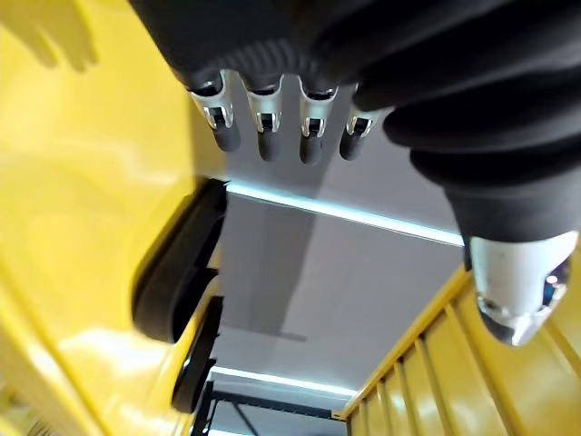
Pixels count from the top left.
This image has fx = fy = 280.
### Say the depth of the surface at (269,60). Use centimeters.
about 6.7cm

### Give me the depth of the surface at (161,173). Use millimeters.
about 308mm

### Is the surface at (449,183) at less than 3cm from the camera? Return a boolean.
false

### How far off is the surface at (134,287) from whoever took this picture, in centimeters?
about 31.0cm

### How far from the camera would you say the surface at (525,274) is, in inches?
about 4.6in

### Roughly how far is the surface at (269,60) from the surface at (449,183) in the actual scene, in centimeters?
about 5.4cm

